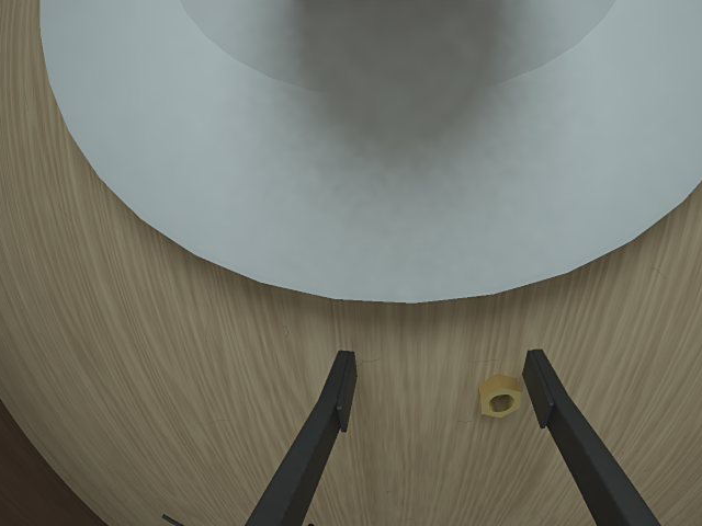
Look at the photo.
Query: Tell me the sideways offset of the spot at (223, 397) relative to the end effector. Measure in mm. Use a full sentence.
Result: The side-to-side move that centers the gripper on the spot at (223, 397) is 99 mm to the left.
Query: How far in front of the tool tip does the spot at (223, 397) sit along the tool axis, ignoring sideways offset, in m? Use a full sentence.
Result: The spot at (223, 397) lies ahead of the gripper tips, along the gripper axis, by 0.007 m.
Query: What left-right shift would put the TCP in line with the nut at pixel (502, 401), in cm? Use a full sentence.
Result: I need to move sideways to line up with the nut at pixel (502, 401), and the move is 2.7 cm to the right.
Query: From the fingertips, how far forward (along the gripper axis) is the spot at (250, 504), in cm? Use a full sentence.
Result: Ignoring sideways offset, the spot at (250, 504) is ahead of the fingertips along the gripper's pointing direction by 0.8 cm.
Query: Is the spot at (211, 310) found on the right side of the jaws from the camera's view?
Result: no
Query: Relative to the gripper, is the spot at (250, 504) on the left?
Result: yes
